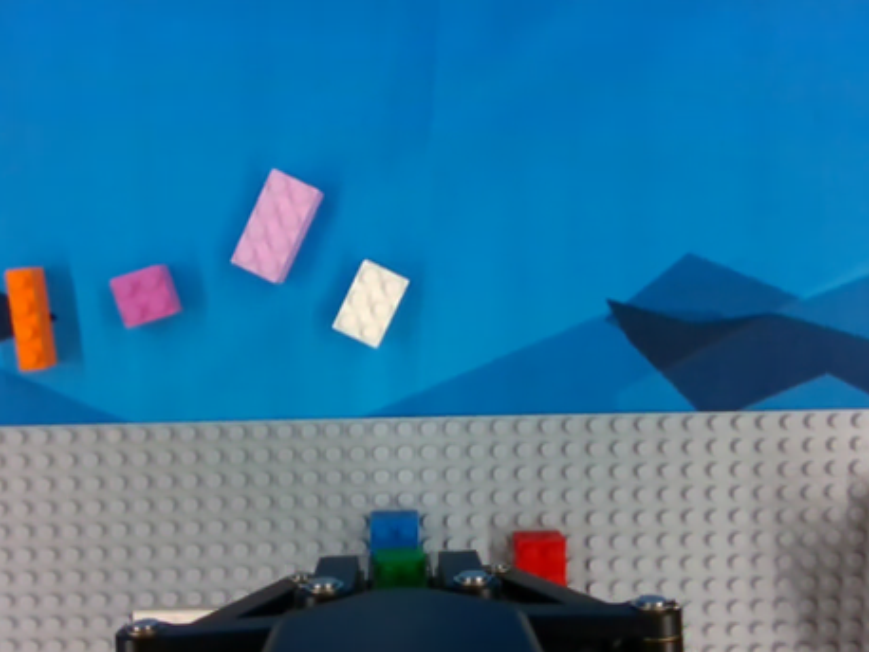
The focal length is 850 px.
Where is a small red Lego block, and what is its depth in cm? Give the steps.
Location: (534, 544)
Edges: (515, 558), (566, 558)
Size in pixels = 566 - 515 = 51 px
Physical size ≈ 1.7 cm
Distance from the camera = focal length · physical size / size in pixels = 850 · 1.7 / 51 = 28.3 cm
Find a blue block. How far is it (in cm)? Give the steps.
Location: (393, 522)
Edges: (370, 530), (418, 530)
Size in pixels = 418 - 370 = 48 px
Physical size ≈ 1.6 cm
Distance from the camera = focal length · physical size / size in pixels = 850 · 1.6 / 48 = 28.3 cm
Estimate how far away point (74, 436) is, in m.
0.29
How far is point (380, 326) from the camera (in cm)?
27.5
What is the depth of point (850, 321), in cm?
28.6
